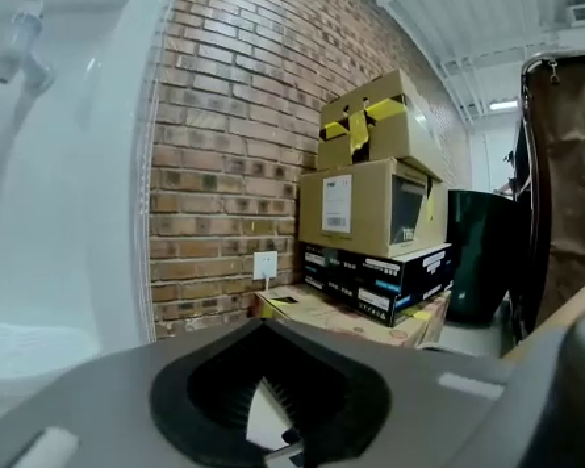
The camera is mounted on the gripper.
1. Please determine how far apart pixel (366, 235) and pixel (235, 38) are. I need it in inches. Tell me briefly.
As the crow flies, pixel (366, 235) to pixel (235, 38) is 29.4 in.
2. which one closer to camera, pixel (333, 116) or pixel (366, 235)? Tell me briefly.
Comparing pixel (333, 116) with pixel (366, 235), the nearer to the camera is pixel (366, 235).
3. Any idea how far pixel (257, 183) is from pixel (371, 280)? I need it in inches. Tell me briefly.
Measured in 3D, the distance from pixel (257, 183) to pixel (371, 280) is 16.7 in.
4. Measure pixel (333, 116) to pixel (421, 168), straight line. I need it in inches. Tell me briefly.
Taking depth into account, pixel (333, 116) and pixel (421, 168) are 11.7 in apart.
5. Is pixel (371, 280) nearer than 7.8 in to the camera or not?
No.
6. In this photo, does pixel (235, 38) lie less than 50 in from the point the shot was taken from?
Yes.
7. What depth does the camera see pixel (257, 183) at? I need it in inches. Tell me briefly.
The z-distance from the camera to pixel (257, 183) is 23.4 in.
